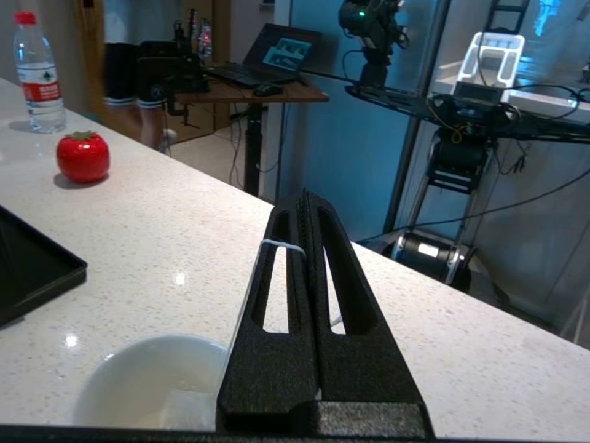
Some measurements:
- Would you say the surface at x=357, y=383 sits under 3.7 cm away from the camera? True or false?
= false
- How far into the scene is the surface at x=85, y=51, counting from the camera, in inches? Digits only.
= 89.6
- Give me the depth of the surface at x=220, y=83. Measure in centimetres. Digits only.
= 137.2
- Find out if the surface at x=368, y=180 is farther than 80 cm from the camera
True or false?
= true
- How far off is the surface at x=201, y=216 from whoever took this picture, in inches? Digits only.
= 20.7
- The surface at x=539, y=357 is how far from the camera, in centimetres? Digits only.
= 36.5
